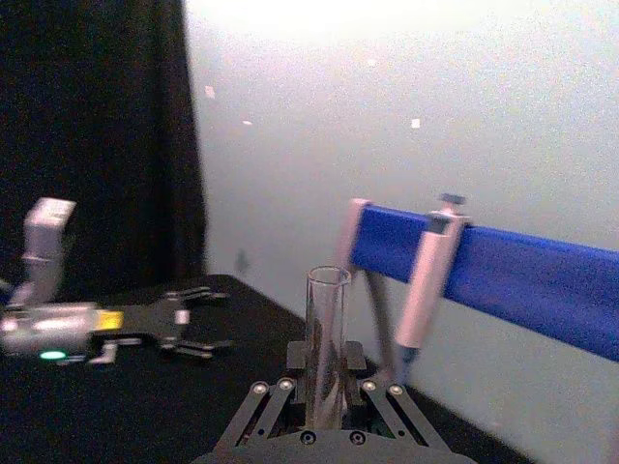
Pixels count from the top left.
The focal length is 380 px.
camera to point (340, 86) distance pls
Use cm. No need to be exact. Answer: about 57 centimetres
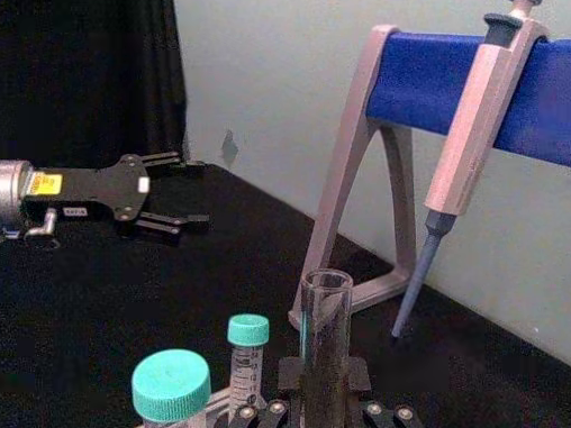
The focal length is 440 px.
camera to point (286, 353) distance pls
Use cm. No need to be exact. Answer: about 40 centimetres
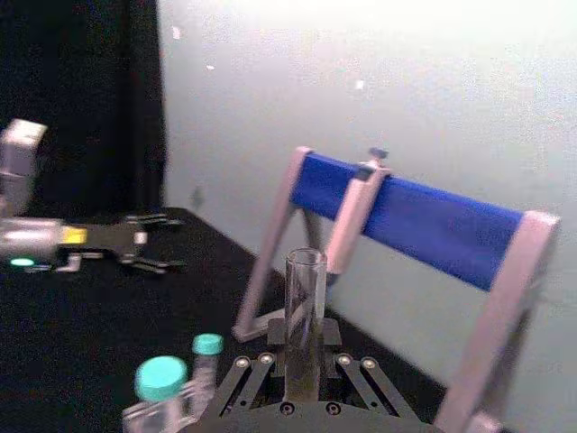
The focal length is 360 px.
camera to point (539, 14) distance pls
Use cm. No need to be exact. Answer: about 34 centimetres
